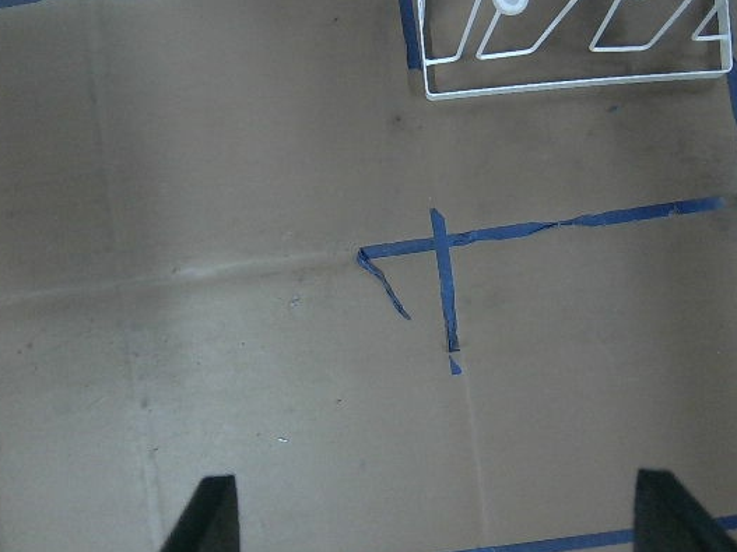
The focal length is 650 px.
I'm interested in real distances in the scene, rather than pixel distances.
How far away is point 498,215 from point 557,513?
0.231 m

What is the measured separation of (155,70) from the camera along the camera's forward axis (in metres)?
0.505

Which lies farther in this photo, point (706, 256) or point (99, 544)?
point (99, 544)

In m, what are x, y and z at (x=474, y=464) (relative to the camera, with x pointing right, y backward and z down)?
(0.081, -0.499, 0.144)

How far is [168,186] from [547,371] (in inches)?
12.81

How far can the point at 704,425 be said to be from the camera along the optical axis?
0.487 metres

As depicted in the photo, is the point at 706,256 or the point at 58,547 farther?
the point at 58,547

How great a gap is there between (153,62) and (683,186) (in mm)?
421

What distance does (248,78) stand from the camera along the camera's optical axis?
501 millimetres

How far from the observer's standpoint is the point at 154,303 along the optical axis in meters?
0.510

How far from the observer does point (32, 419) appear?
20.42 inches

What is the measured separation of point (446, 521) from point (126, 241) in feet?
1.080

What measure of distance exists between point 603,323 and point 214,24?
379mm

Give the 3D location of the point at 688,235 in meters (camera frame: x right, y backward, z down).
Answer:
(0.244, -0.484, -0.031)

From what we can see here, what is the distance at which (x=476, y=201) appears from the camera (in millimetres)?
493

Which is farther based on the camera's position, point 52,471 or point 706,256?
point 52,471

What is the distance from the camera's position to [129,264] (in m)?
0.511

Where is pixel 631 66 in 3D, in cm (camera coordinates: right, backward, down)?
(20.1, -48.2, -16.0)

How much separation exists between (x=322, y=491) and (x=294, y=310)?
14.0 centimetres

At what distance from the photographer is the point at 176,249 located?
50.8 cm

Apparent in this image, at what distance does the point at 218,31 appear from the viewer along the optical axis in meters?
0.502
